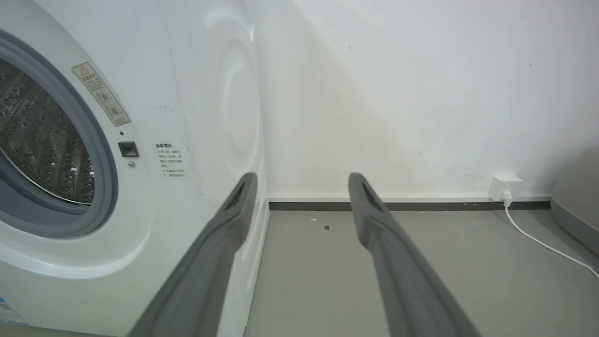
**Distance of pixel x=75, y=142 from camera < 40 cm?**
no

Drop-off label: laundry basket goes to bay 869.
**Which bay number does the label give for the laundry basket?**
Bay 869

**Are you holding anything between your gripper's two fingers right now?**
No, there is nothing between the fingers.

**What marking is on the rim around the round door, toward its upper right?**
A beige label with printed text

**Which sits further from the lens, pixel x=74, y=108 or pixel x=466, y=149?**
pixel x=466, y=149

**Guess how far pixel x=405, y=130 is from the lens.**
approximately 79.3 cm

**In this picture, how far from the camera is the washer at x=186, y=116?**
approximately 27.0 cm

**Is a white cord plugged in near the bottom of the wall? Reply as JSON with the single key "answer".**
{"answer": "yes"}

